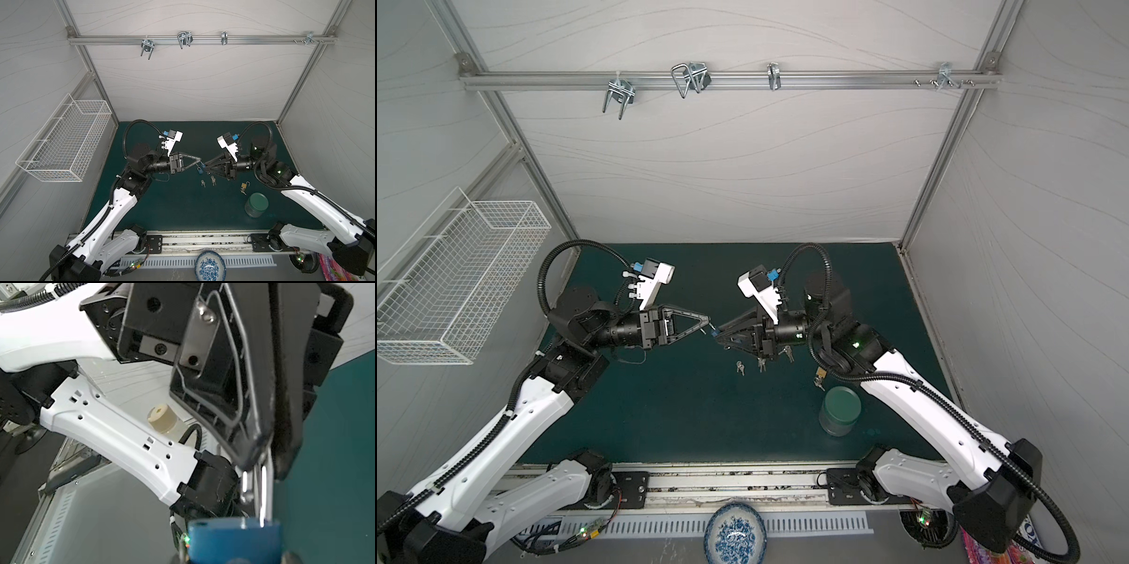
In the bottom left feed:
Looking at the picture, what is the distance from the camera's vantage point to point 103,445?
45.9cm

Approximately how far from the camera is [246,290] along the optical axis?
4.69 inches

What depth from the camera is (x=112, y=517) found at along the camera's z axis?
0.770 metres

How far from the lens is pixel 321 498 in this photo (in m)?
0.519

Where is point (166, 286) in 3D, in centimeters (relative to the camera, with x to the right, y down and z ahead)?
(-0.8, -5.7, 15.3)

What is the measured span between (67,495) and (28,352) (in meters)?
0.602

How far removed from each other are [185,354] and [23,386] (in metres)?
0.337

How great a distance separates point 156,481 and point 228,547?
378mm

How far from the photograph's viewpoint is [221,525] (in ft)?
0.314

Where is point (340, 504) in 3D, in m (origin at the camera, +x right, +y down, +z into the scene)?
(0.219, 0.105, 0.497)

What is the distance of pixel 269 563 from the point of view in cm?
9.2

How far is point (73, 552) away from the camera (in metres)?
0.766

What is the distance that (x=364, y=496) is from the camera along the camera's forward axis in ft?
1.584

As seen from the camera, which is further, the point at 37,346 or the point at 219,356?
the point at 37,346

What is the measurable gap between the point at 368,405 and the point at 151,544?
1.420 ft

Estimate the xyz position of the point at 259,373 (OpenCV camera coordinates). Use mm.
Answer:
(22, -14, 103)

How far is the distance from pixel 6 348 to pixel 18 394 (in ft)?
0.206

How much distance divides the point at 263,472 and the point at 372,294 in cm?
66.4

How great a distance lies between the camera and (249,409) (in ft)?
0.331
